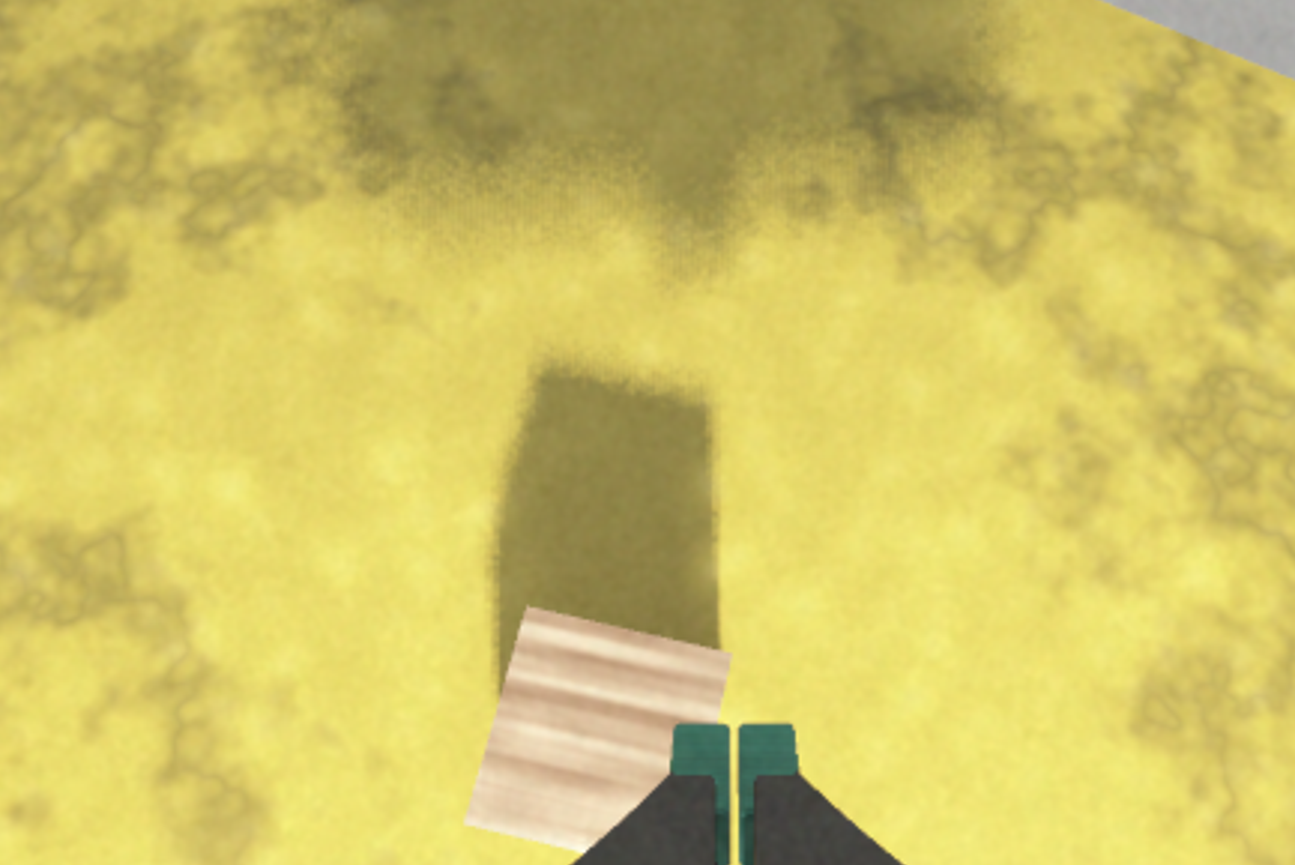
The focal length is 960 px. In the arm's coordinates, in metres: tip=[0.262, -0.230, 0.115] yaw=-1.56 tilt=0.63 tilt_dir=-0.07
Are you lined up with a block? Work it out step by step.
Block: at (587, 725)
Spot straight below the gripper: (715, 766)
Error right in the image ≈ -0.024 m
Error up in the image ≈ 0.006 m
Image right, in the arm's axes = (cos(yaw), sin(yaw)) = (cos(-1.56), sin(-1.56)) = (0.011, -1.000)
Image up, in the arm's axes = (-sin(yaw), cos(yaw)) = (1.000, 0.011)
Move = error right * image right + error up * image up = -0.024 * (0.011, -1.000) + 0.006 * (1.000, 0.011) = (0.006, 0.024) m
Goal = tip + move = (0.262, -0.230) + (0.006, 0.024) = (0.268, -0.206) m
Distance to move = sqrt(0.006^2 + 0.024^2) = 0.025 m
Lined up (within 0.02 m)? 0.025 >= 0.02, so no
